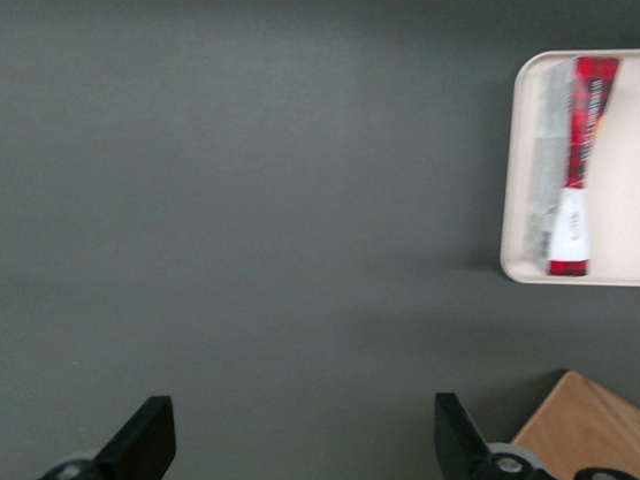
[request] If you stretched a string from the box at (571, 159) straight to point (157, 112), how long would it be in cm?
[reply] About 47.6 cm apart.
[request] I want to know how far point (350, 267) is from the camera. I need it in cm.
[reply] Close to 57.3 cm.
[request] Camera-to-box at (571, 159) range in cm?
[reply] About 42.4 cm.
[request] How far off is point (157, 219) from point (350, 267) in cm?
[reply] Best guess: 26.3 cm.
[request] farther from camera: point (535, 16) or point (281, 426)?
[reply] Point (281, 426).
